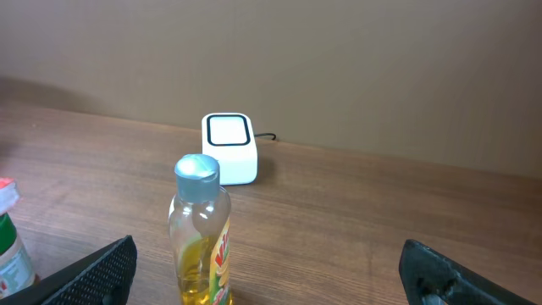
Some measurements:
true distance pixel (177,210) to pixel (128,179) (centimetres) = 31.1
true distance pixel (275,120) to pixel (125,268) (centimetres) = 55.7
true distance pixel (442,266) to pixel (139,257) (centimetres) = 32.4
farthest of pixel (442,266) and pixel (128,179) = pixel (128,179)
